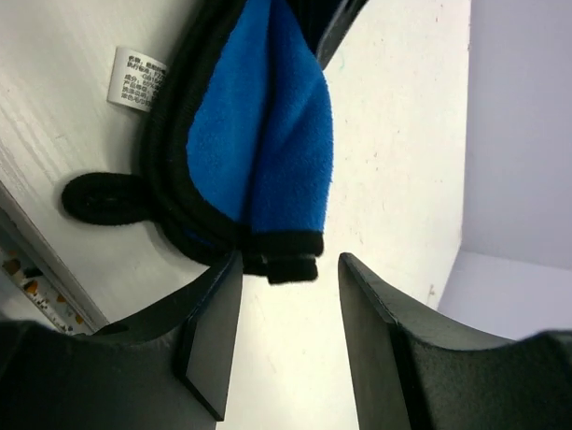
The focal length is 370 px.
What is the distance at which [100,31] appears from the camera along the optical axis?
126mm

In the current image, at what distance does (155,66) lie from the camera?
0.14 meters

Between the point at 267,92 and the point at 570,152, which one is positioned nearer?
the point at 267,92

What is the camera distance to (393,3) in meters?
0.33

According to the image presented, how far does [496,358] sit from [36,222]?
0.13m

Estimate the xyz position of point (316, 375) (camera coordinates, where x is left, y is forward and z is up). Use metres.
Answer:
(-0.027, 0.315, -0.139)

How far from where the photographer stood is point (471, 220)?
83.2 centimetres

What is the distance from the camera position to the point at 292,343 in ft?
0.89

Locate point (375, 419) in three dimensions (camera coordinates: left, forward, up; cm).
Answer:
(-2.1, 8.6, -4.8)

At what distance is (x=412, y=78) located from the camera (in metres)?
0.40

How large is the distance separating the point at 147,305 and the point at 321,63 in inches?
5.91

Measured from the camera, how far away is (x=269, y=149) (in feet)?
0.56

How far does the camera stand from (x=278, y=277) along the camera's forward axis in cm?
16.5

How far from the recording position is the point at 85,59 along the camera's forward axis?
0.12 meters

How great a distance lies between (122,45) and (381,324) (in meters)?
0.13

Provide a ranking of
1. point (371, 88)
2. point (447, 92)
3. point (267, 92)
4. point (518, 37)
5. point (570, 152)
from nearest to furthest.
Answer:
1. point (267, 92)
2. point (371, 88)
3. point (447, 92)
4. point (518, 37)
5. point (570, 152)

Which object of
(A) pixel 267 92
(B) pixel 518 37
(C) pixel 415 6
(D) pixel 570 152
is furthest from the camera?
(D) pixel 570 152

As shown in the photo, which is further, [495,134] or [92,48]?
[495,134]

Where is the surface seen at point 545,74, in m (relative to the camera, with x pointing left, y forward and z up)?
(-0.433, 0.598, 0.234)

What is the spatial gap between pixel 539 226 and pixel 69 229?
2.864 ft

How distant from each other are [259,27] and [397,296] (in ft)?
0.43

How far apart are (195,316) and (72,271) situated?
0.07 metres

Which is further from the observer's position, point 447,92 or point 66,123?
point 447,92
